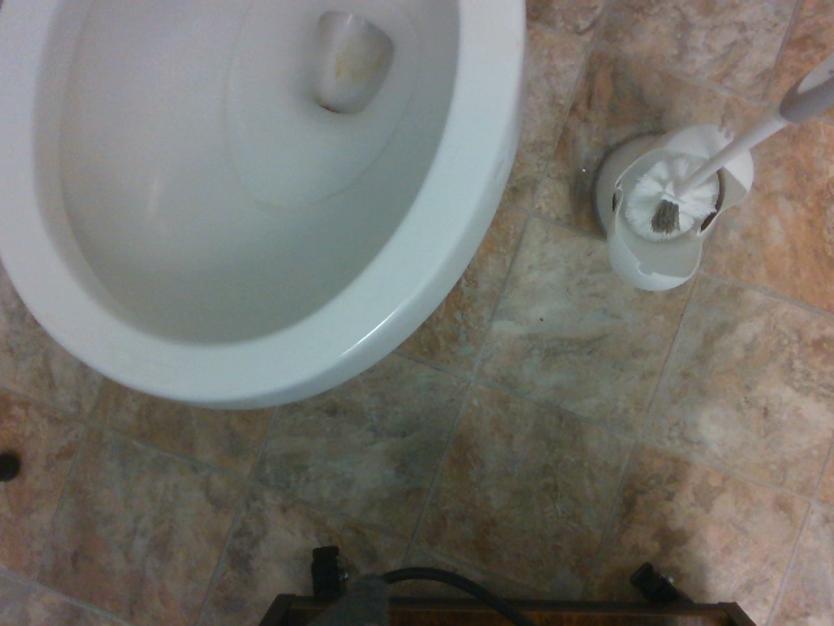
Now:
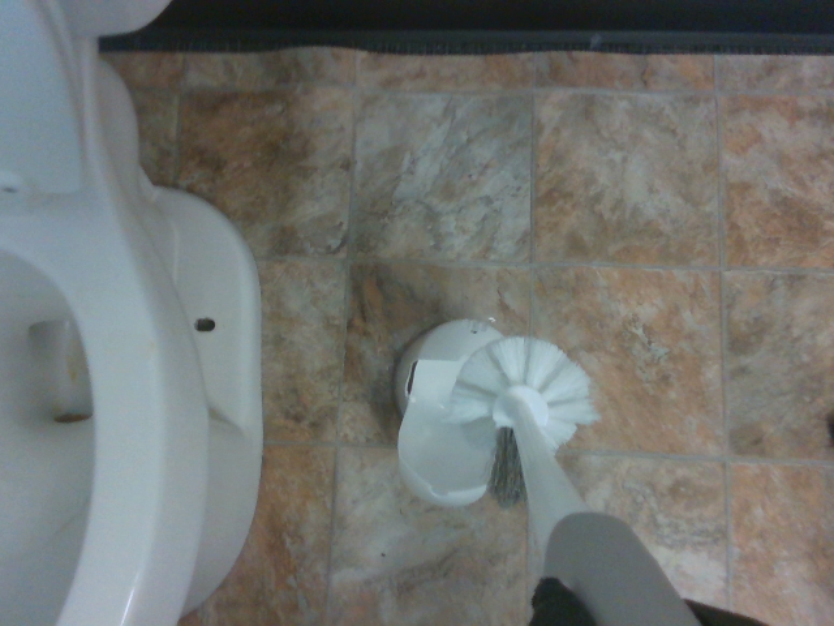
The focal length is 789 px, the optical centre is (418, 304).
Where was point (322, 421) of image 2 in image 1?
[523, 189]
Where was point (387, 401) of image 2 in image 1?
[586, 188]
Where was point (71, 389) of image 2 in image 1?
[334, 84]
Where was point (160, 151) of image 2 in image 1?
out of view
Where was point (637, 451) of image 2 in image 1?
[798, 301]
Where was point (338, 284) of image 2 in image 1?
[574, 67]
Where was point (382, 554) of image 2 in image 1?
[541, 318]
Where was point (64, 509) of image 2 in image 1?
[325, 182]
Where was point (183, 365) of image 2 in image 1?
[528, 70]
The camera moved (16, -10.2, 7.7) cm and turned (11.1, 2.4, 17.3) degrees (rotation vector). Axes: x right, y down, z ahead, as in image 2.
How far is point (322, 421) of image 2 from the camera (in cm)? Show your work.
Match in image 1: (523, 189)
Lens distortion: small
With the camera's turn undone = (523, 189) rotated by (-11.1, -2.4, -17.3) degrees = (473, 320)
Disparity in x = 473 - 322 = 151 px
Pixels from centre = 473 - 418 = 55 px
Depth = (focal length × move right - pixels from centre × move ahead) / disparity = (789 × 16 - 55 × 7.7) / 151 = (12624 - 423.5) / 151 = 12200.5 / 151 = 80.8 cm
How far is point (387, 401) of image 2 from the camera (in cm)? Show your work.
Match in image 1: (586, 188)
Lens distortion: small
With the camera's turn undone = (586, 188) rotated by (-11.1, -2.4, -17.3) degrees = (531, 301)
Disparity in x = 531 - 387 = 144 px
Pixels from centre = 531 - 418 = 113 px
Depth = (focal length × move right - pixels from centre × move ahead) / disparity = (789 × 16 - 113 × 7.7) / 144 = (12624 - 870.1) / 144 = 11753.9 / 144 = 81.6 cm
